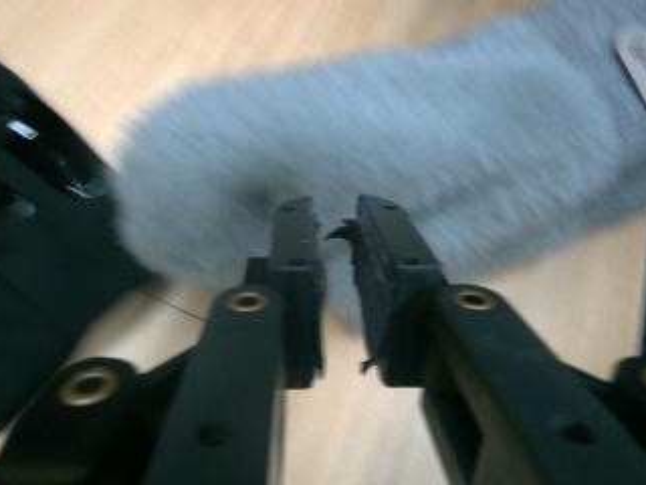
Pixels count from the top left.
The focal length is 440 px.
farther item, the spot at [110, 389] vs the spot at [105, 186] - The spot at [105, 186].
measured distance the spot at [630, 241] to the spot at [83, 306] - 0.251 meters.
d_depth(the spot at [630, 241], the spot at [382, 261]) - 0.133 meters.
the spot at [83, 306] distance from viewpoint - 0.158 meters.
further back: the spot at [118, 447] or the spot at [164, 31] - The spot at [164, 31].
